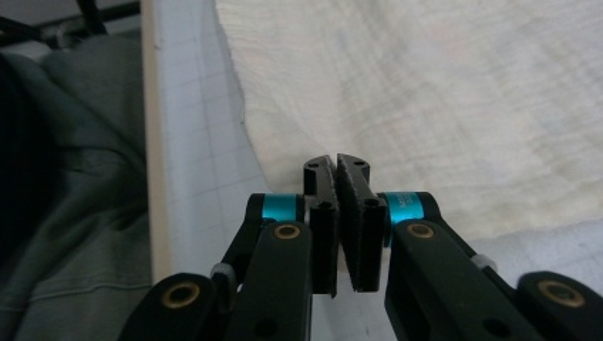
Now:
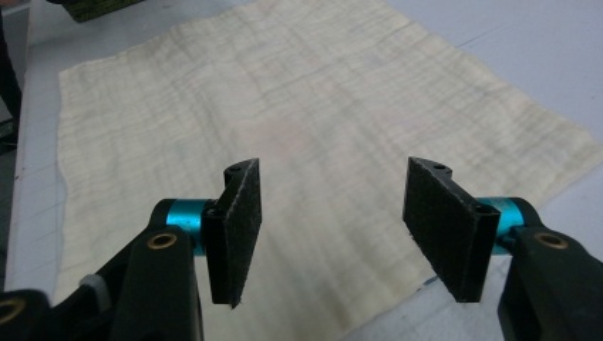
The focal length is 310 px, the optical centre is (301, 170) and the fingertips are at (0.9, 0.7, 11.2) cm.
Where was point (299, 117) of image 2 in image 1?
[466, 28]
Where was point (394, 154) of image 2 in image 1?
[589, 78]
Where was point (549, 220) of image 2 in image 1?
out of view
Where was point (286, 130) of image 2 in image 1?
[452, 38]
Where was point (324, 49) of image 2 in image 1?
out of view
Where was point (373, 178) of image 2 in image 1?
[561, 100]
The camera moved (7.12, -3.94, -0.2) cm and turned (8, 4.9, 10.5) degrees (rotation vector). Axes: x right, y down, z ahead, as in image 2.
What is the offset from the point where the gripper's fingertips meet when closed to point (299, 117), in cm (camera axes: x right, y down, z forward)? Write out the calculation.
Match in image 1: (466, 28)
Lens distortion: small
With the camera's turn undone = (466, 28) rotated by (-8, -4.9, -10.5) degrees = (404, 59)
Shift in x = 404 - 299 = 105 px
Pixels from centre = 404 - 301 = 103 px
Depth = (focal length * move right - pixels from centre * move ahead) / shift = (310 * 7.12 - 103 * (-0.2)) / 105 = (2207.2 - (-20.6)) / 105 = 2227.8 / 105 = 21.2 cm
Right of the camera = (x - centre x) * depth / focal length = (299 - 301) * 21.2 / 310 = -0.1 cm
Down from the camera = (y - centre y) * depth / focal length = (117 - 170) * 21.2 / 310 = -3.6 cm
Offset = (right, down, depth) - fingertips = (-0.1, -3.6, 21.2) - (0.9, 0.7, 11.2) = (-1.0, -4.3, 10.0) cm
Between the fingers? no
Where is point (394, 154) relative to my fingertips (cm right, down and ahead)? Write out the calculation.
Match in image 1: (589, 78)
Lens distortion: small
With the camera's turn undone = (589, 78) rotated by (-8, -4.9, -10.5) degrees = (518, 85)
Shift in x = 518 - 394 = 124 px
Pixels from centre = 518 - 301 = 217 px
Depth = (focal length * move right - pixels from centre * move ahead) / shift = (310 * 7.12 - 217 * (-0.2)) / 124 = (2207.2 - (-43.4)) / 124 = 2250.6 / 124 = 18.1 cm
Right of the camera = (x - centre x) * depth / focal length = (394 - 301) * 18.1 / 310 = 5.4 cm
Down from the camera = (y - centre y) * depth / focal length = (154 - 170) * 18.1 / 310 = -0.9 cm
Offset = (right, down, depth) - fingertips = (5.4, -0.9, 18.1) - (0.9, 0.7, 11.2) = (4.5, -1.6, 6.9) cm
Between the fingers? no
